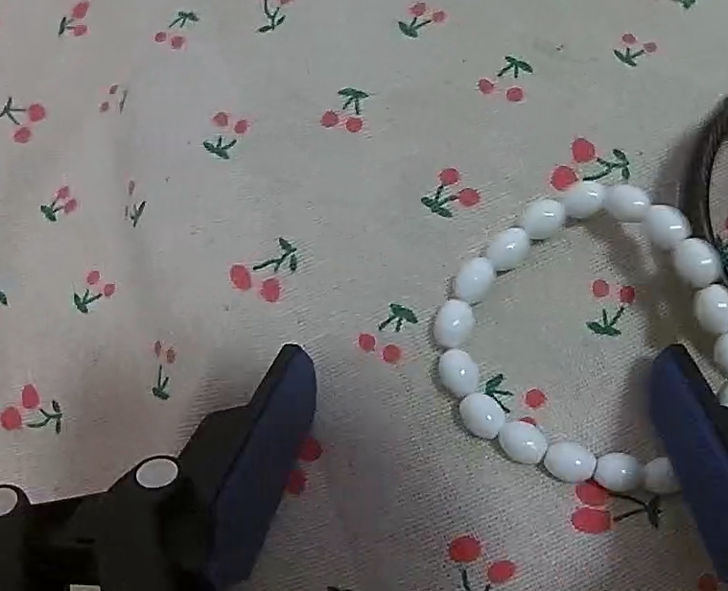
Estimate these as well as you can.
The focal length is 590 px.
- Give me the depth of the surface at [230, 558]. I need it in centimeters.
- Measured from the camera, the surface at [230, 558] is 8cm away.
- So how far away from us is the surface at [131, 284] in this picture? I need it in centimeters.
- Measured from the camera, the surface at [131, 284] is 13cm away.
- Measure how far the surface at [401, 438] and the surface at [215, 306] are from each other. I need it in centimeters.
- As the crow flies, the surface at [401, 438] to the surface at [215, 306] is 5cm.
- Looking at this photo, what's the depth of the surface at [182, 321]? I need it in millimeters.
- Looking through the camera, the surface at [182, 321] is about 127mm away.
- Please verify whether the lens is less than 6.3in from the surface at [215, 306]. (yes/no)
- Yes
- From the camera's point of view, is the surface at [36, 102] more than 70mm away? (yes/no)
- Yes
